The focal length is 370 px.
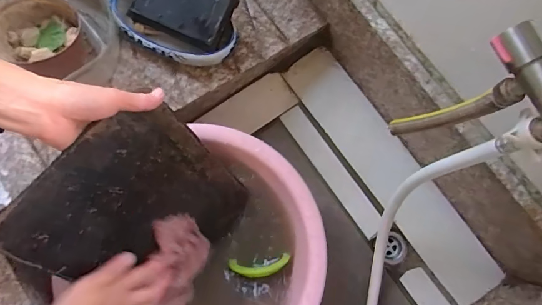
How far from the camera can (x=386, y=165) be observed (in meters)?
0.636

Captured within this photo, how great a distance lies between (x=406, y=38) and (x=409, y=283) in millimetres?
381

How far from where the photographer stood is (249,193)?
55.7 centimetres

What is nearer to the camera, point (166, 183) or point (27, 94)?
point (27, 94)

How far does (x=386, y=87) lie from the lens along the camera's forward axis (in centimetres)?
56.4

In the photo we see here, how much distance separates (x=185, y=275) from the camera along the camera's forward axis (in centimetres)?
50.5

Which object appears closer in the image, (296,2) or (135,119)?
(135,119)

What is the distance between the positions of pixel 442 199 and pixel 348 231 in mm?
165

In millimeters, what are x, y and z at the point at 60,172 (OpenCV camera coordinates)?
(-211, 20, 366)

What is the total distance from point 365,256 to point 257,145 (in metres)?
0.253

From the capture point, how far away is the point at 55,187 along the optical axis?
36.8cm

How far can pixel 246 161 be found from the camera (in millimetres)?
537

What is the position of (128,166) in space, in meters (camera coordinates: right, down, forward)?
(-0.161, 0.016, 0.415)

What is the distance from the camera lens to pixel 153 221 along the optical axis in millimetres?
460

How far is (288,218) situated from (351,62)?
0.938 feet

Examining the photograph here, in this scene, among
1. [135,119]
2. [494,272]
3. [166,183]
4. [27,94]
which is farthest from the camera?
[494,272]

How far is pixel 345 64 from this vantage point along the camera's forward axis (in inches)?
25.23

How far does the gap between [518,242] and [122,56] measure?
0.619 meters

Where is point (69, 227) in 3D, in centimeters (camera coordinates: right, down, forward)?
(-21.6, 8.0, 39.3)

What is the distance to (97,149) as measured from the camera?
0.383 metres

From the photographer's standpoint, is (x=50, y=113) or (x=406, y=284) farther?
(x=406, y=284)

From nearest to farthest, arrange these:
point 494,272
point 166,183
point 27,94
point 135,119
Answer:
point 27,94
point 135,119
point 166,183
point 494,272

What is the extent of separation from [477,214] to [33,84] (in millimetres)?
594
